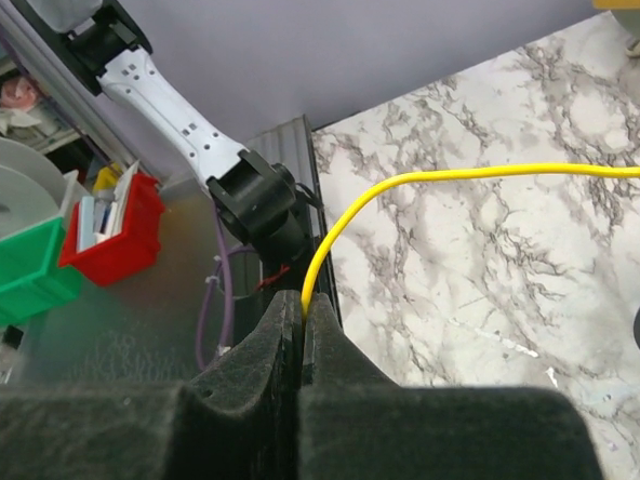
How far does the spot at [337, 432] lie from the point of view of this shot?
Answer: ~3.1 centimetres
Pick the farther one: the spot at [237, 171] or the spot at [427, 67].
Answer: The spot at [427, 67]
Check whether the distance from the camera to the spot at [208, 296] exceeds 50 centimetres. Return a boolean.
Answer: True
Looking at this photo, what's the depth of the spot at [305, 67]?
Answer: ~73.6 centimetres
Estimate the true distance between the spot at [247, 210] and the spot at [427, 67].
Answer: ~43.6 centimetres
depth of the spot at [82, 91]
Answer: ~70.3 centimetres
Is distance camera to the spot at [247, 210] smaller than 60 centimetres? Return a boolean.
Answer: True
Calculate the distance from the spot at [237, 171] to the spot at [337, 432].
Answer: ~49.0 centimetres
